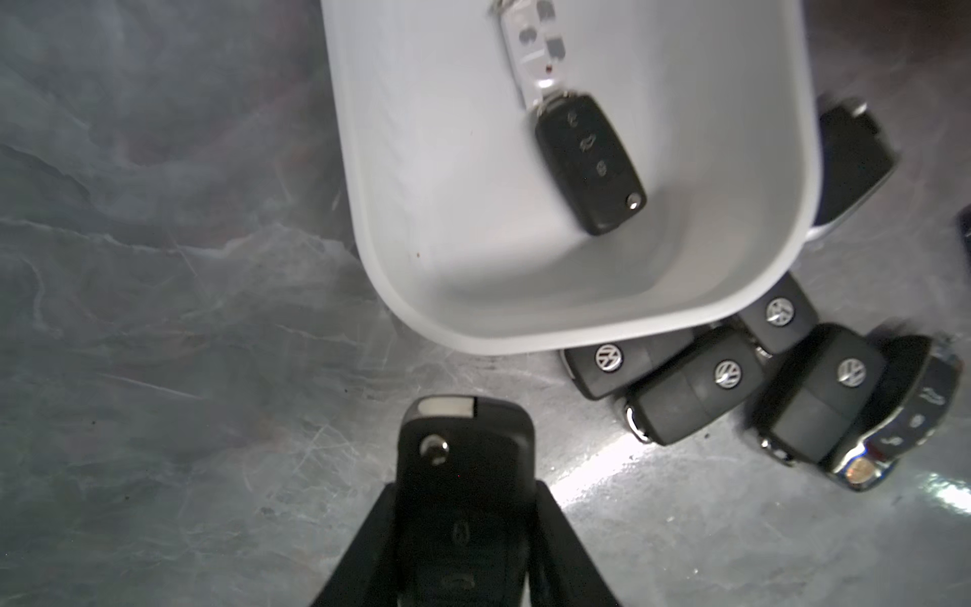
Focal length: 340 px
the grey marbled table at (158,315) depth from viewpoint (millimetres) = 190
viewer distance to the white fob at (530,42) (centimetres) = 18.0
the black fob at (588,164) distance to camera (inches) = 6.4
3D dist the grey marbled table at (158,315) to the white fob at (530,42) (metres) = 0.248
